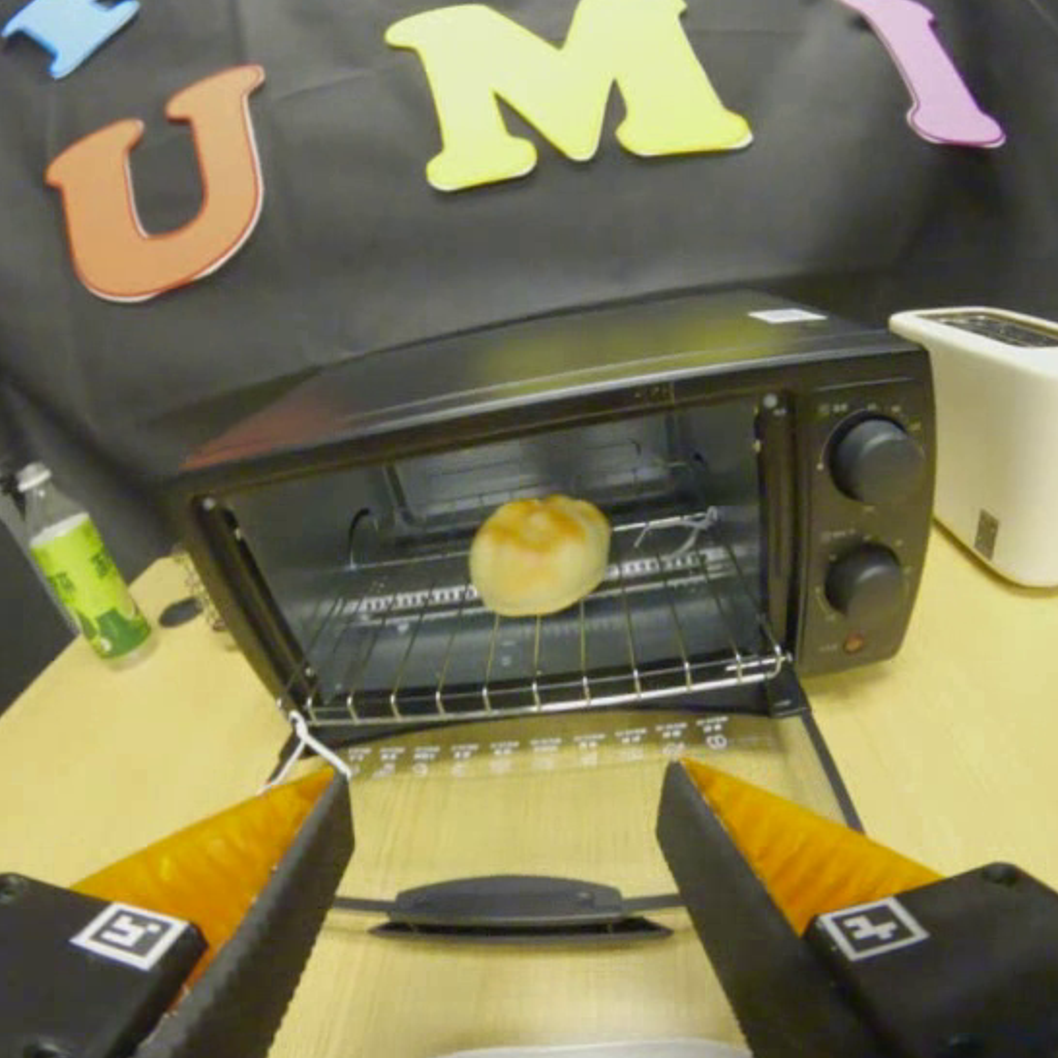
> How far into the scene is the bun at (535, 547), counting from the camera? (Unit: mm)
Around 279 millimeters.
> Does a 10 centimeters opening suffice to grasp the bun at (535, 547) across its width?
Yes.
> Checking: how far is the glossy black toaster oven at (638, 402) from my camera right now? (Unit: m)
Around 0.216 meters.
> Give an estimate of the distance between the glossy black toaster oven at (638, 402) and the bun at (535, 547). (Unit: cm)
Around 9.2 centimeters.
